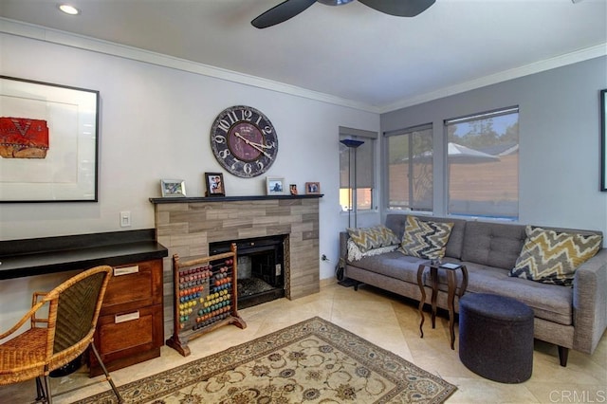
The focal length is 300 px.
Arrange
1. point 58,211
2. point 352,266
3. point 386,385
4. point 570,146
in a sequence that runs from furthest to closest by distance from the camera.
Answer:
1. point 352,266
2. point 570,146
3. point 58,211
4. point 386,385

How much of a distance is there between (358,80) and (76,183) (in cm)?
291

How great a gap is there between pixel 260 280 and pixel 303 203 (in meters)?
1.05

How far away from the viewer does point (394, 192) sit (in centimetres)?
448

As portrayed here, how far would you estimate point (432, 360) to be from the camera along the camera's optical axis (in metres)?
2.26

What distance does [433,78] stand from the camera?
3.37 metres

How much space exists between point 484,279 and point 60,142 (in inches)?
144

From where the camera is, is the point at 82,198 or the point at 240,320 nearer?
the point at 82,198

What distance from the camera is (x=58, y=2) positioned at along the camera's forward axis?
196 cm

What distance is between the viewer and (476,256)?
3.26 meters

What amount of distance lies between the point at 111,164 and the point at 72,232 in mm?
615

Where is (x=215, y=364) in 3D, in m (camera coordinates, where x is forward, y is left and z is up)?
(2.21, 0.65, -1.20)

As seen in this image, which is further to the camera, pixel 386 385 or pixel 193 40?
pixel 193 40

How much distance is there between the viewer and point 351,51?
269 centimetres

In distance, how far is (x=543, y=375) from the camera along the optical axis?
2.07m

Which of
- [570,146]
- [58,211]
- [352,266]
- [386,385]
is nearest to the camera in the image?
[386,385]

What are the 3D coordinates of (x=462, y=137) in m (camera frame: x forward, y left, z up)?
(3.71, -1.97, 0.80)

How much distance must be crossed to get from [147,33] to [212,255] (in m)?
1.96

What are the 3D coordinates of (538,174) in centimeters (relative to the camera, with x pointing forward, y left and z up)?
(303, -237, 27)

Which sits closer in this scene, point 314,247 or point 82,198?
point 82,198

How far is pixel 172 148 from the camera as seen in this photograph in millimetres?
2805

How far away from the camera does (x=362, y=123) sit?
4379 millimetres

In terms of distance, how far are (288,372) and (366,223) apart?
2.69m
